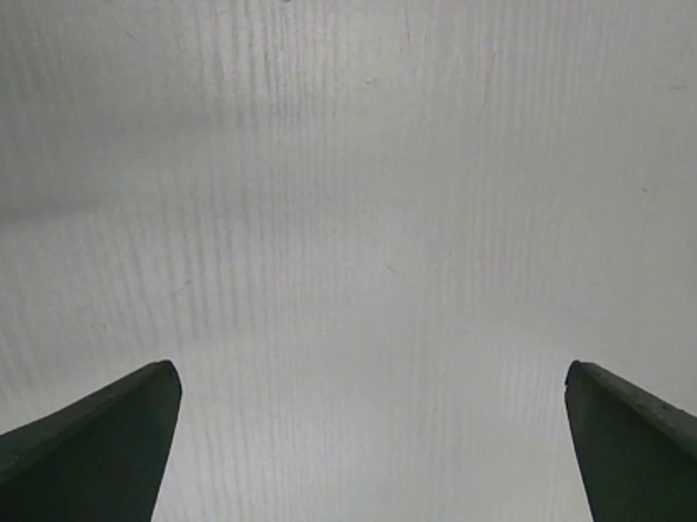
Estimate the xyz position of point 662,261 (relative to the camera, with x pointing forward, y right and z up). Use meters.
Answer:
(0.298, 0.143, 0.000)

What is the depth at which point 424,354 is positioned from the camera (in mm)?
261

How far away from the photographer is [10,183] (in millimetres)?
181

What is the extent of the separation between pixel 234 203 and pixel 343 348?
70 millimetres

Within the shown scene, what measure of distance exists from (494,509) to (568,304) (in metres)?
0.111

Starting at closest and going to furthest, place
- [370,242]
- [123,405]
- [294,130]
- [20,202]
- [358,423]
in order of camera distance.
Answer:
[123,405] < [20,202] < [294,130] < [370,242] < [358,423]

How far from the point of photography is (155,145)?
19.2 centimetres

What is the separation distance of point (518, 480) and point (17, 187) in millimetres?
253

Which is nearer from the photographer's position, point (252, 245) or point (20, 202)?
point (20, 202)

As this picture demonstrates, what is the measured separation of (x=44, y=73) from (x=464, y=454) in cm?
22.1

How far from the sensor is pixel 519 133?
0.242 metres

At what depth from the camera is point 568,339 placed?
292 mm

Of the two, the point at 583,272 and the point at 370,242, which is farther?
the point at 583,272

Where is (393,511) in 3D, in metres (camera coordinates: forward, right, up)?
(0.287, 0.019, -0.112)

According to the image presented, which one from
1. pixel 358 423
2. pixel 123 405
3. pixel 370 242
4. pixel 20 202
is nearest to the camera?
pixel 123 405

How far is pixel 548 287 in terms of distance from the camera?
0.276 m

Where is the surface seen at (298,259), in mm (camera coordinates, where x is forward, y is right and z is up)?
(224, -18, 0)

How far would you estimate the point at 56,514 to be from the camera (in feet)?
0.309

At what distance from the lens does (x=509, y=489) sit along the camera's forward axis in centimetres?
31.5

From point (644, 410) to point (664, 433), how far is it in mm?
10

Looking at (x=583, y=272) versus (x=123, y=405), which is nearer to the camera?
(x=123, y=405)

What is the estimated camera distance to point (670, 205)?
287mm

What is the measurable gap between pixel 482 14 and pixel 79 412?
0.175 m
